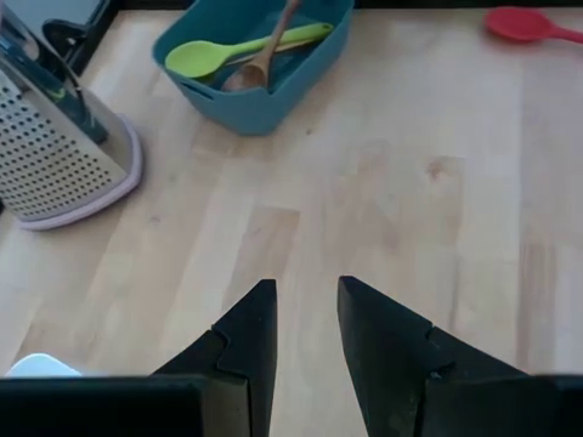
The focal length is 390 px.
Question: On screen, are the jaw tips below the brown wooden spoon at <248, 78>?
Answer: yes

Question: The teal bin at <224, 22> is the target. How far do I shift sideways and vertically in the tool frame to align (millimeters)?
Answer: left by 63 mm / up by 120 mm

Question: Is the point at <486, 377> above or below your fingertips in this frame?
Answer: below

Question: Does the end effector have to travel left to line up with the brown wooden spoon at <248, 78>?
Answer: yes

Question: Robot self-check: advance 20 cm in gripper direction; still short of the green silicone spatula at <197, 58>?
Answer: yes

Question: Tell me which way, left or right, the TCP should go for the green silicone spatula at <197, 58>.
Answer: left

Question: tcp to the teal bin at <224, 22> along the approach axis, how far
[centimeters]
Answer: 42.0 cm

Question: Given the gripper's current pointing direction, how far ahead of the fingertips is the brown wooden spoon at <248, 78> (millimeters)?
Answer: 365 mm

